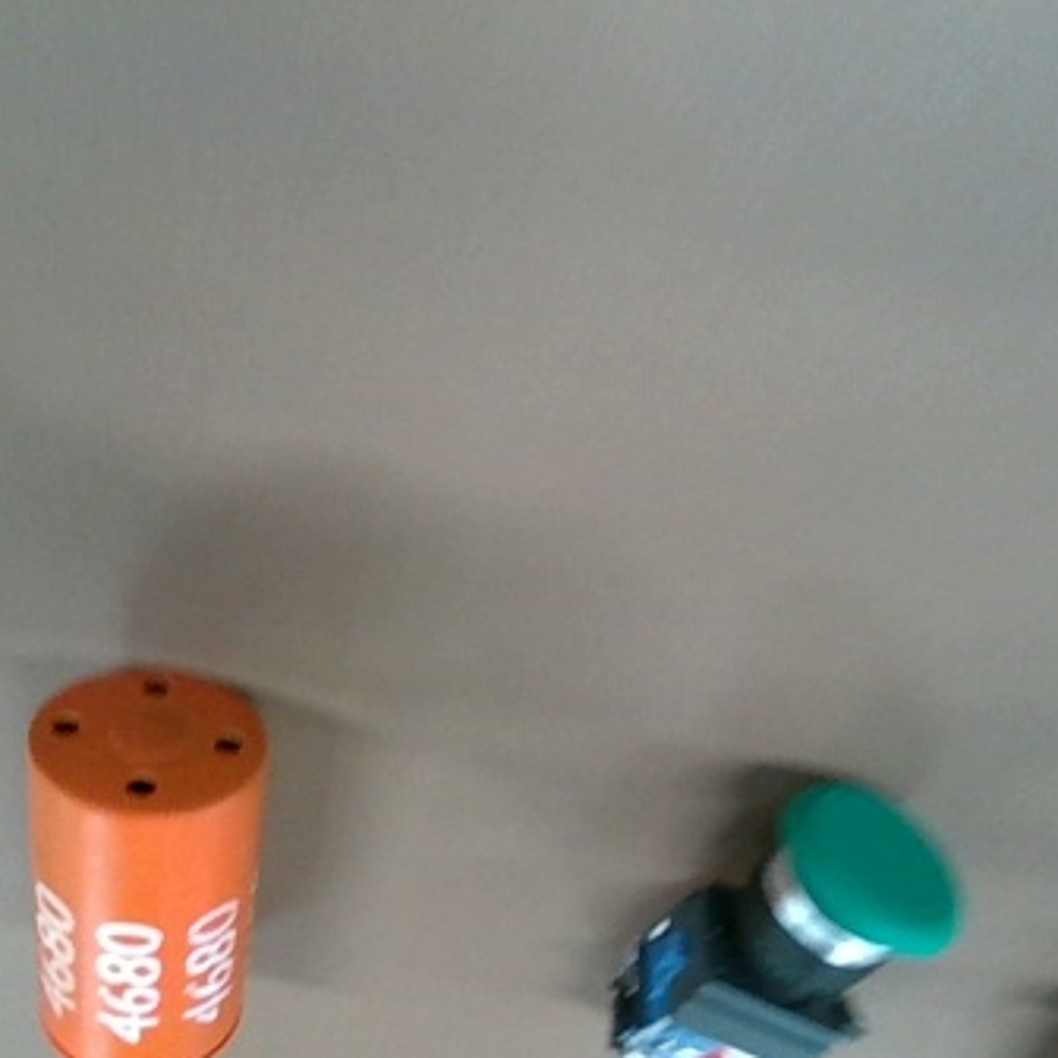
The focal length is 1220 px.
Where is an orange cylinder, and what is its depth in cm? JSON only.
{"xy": [143, 876], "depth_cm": 23.0}
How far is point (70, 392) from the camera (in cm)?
21.6
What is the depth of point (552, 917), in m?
0.278
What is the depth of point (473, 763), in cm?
25.5
